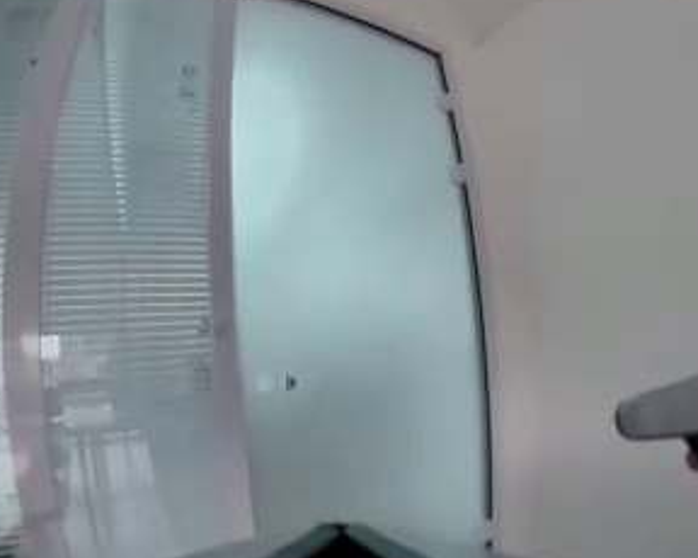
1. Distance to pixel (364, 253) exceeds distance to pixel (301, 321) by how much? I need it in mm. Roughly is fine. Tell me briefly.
Roughly 145 mm farther from the camera.
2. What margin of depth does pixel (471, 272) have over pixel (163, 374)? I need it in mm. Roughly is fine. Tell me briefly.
It's 585 mm deeper.
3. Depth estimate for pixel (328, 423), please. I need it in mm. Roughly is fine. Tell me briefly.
862 mm or so.
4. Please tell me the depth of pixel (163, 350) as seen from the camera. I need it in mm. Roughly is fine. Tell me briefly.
It's roughly 690 mm from the lens.
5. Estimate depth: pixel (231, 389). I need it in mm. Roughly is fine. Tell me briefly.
Looks like 741 mm.
